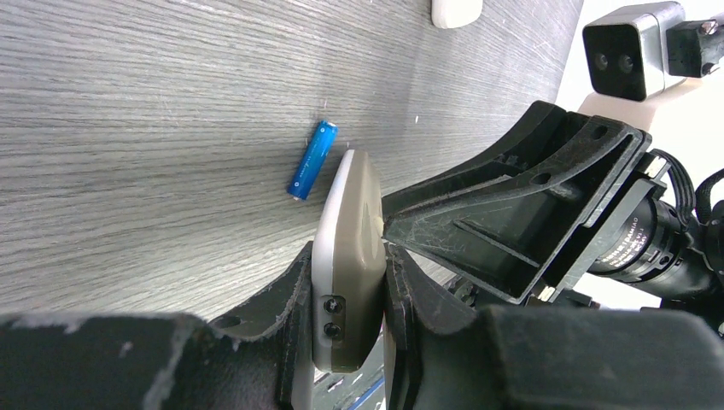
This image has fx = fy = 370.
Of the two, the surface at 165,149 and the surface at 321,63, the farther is the surface at 321,63.
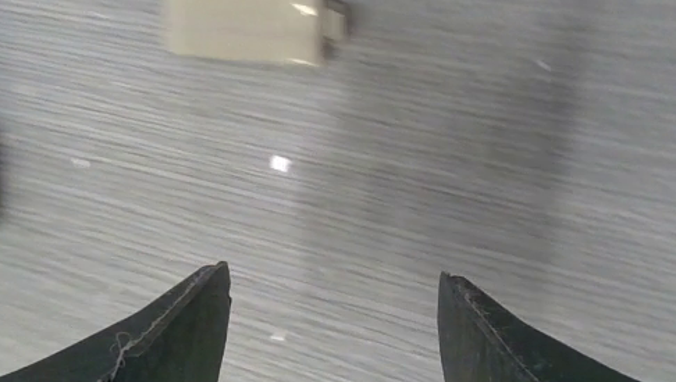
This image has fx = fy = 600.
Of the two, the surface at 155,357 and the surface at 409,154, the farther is the surface at 409,154.
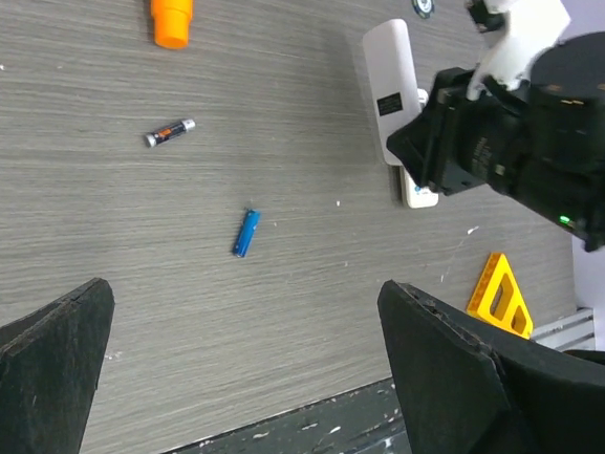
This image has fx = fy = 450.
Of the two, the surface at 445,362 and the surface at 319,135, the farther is the surface at 319,135.
